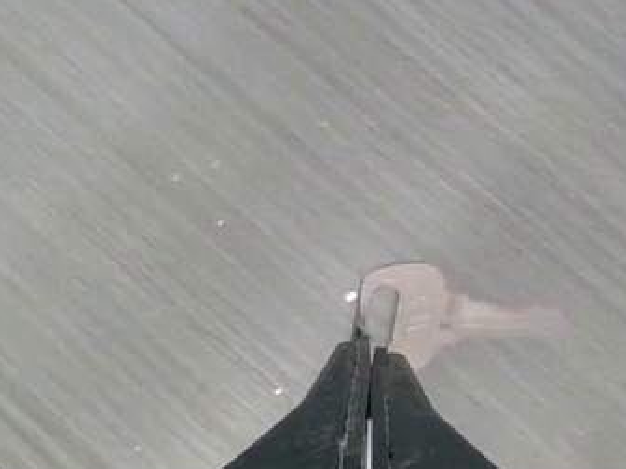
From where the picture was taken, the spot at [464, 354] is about 38.1 centimetres away.
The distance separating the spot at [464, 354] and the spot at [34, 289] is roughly 23.0 centimetres.
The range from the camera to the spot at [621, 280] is 38.5 centimetres.
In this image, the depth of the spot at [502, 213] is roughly 39.4 centimetres.
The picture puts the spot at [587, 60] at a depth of 40.7 centimetres.
